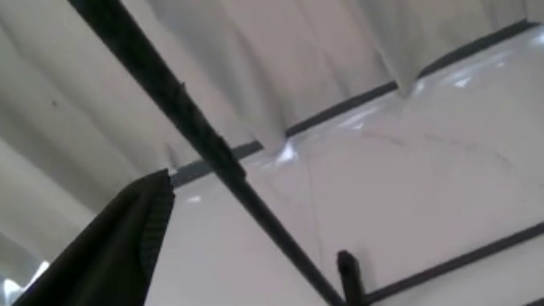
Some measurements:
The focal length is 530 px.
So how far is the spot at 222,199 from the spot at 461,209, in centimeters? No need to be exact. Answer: About 65 centimeters.
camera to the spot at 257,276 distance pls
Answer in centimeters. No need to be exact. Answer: Approximately 116 centimeters.
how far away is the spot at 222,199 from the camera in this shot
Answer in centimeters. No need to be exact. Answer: The depth is 141 centimeters.
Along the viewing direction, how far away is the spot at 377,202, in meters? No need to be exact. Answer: Around 1.14 meters.
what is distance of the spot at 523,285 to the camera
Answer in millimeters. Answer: Maybe 824 millimeters.
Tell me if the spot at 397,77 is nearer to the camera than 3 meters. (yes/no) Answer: yes
